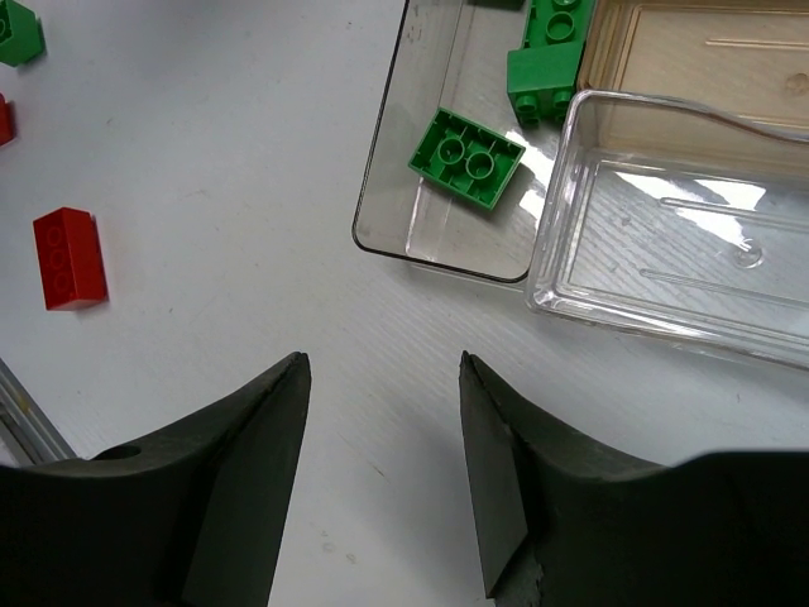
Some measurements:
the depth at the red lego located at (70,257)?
roughly 32.3 centimeters
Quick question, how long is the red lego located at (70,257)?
roughly 6.7 centimeters
